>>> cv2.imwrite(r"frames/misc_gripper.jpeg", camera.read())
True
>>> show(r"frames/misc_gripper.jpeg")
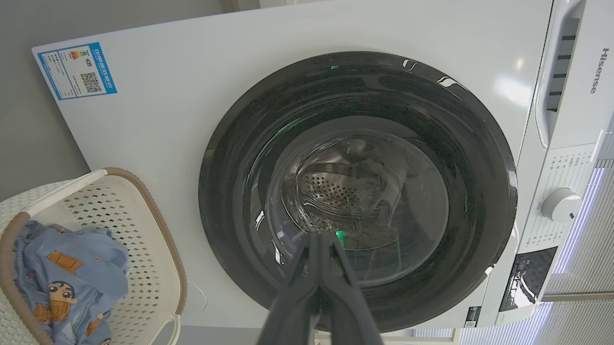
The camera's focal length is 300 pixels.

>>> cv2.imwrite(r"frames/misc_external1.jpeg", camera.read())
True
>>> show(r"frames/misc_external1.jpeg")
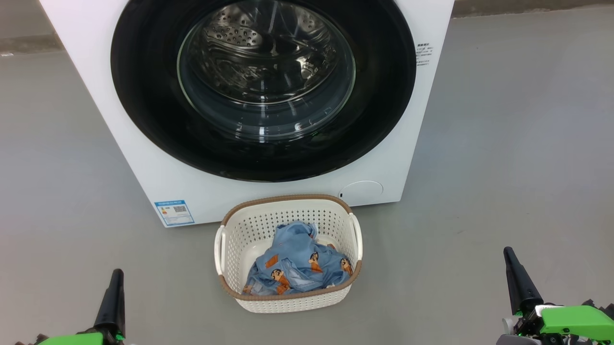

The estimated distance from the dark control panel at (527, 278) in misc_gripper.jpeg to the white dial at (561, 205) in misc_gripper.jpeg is 0.166m.
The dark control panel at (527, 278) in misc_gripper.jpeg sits 0.524m from the camera.
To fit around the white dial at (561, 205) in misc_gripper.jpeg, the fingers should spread 0.051m.
